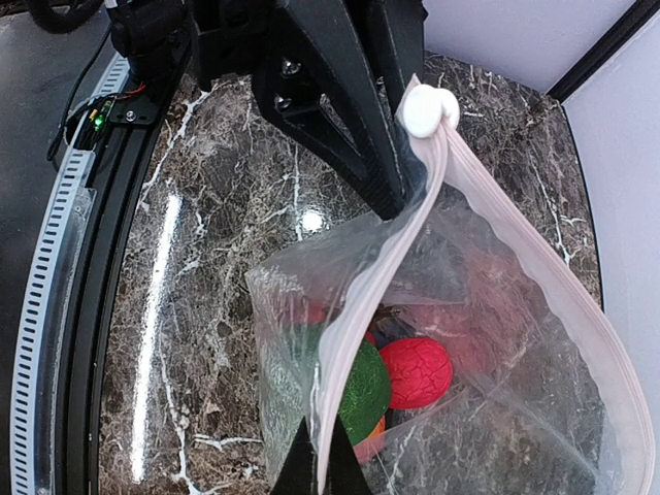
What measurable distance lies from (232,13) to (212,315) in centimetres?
31.4

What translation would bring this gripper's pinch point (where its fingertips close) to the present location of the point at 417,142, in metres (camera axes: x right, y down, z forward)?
(0.027, -0.082, 0.001)

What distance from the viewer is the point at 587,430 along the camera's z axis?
385 mm

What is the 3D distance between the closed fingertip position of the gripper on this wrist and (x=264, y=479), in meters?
0.300

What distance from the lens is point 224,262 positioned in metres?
0.377

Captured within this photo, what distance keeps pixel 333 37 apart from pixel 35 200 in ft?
1.477

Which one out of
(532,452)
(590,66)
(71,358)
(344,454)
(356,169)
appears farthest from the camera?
(590,66)

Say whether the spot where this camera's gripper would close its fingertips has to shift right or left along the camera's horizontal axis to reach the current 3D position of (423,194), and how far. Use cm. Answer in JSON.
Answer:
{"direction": "right", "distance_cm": 2.9}

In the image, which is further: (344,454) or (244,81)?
(244,81)

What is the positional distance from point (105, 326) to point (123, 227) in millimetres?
116

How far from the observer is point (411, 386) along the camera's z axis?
0.843ft

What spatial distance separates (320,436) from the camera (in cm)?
7.1

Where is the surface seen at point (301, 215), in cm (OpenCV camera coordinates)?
(-2.1, -3.9, 40.9)

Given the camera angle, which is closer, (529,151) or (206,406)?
(206,406)

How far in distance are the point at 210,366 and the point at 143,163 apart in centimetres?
25.7

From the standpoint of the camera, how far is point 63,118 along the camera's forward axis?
37.8cm

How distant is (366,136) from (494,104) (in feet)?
1.827

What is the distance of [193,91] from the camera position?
0.436 meters

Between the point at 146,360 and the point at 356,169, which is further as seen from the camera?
the point at 146,360

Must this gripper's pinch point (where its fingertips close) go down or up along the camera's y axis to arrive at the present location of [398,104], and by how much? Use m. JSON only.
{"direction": "up", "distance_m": 0.097}

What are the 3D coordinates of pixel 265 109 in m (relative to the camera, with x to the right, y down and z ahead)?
(-0.023, -0.059, 0.141)

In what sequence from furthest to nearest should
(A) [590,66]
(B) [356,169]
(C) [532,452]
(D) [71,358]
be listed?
(A) [590,66] > (C) [532,452] > (D) [71,358] > (B) [356,169]

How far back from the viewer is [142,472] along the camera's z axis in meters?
0.293

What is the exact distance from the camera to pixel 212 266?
1.226ft

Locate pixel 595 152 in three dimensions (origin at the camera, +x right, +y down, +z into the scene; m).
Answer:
(0.532, -0.186, 0.522)

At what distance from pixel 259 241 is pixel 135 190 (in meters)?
0.166

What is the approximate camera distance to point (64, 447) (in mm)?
281
